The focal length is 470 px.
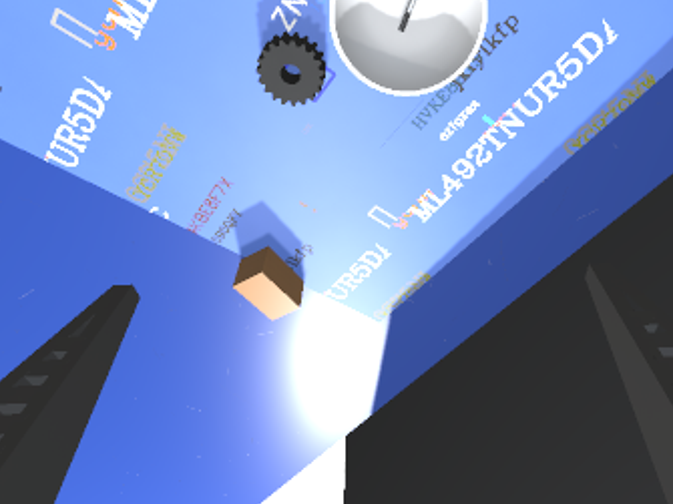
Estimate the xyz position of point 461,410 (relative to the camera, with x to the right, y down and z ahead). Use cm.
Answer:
(22.5, 28.0, 82.8)

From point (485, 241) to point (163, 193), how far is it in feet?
0.876

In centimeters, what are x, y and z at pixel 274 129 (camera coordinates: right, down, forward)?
(-4.2, -8.9, 34.4)

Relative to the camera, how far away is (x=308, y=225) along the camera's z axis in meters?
0.402

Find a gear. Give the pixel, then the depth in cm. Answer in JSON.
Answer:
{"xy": [286, 79], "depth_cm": 30.6}

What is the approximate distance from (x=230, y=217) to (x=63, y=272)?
16.3 centimetres

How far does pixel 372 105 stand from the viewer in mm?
326

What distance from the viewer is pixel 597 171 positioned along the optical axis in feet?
1.145

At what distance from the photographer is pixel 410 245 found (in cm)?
41.0

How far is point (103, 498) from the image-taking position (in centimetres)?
75.9

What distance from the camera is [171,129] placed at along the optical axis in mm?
350

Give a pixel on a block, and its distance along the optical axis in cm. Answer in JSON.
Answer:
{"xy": [270, 284], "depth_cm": 40.3}

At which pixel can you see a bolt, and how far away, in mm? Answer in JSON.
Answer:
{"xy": [408, 11], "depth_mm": 275}

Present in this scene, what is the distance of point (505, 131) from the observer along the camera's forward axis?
1.087ft

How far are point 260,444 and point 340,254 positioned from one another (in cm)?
35.2

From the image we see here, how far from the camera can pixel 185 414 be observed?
0.603 metres
